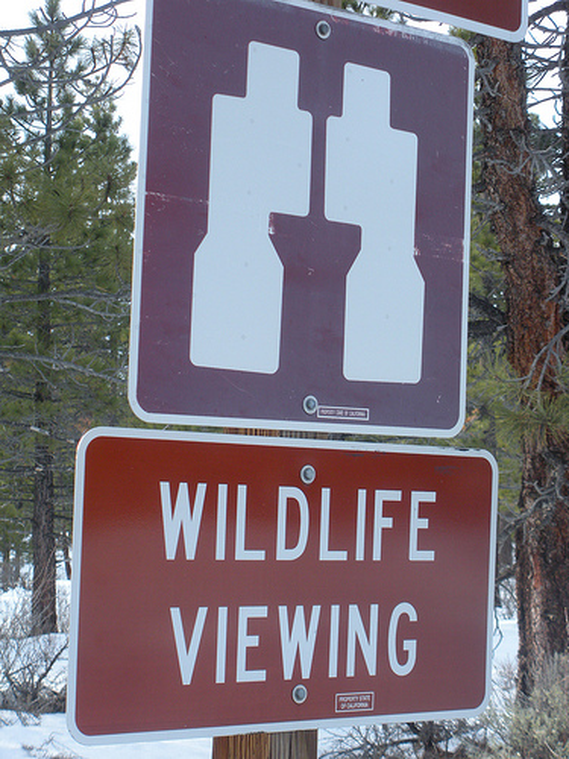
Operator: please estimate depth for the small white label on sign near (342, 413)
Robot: 1.88m.
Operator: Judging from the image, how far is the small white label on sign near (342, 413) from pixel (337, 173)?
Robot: 0.35m.
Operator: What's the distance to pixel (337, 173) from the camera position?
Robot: 1.91m.
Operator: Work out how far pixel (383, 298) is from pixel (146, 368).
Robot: 0.38m.
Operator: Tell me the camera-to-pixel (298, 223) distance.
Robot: 1.88m.
